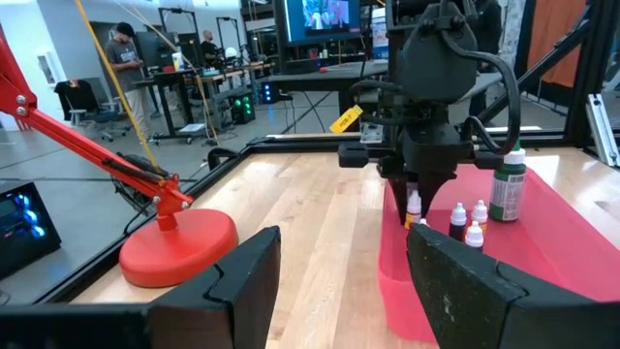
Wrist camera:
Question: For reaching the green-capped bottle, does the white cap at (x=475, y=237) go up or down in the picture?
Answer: Up.

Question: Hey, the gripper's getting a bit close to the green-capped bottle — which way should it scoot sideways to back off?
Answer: Left.

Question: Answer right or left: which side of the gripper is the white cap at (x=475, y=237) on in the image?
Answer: Right.

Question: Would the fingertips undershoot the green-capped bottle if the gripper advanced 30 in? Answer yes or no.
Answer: No.

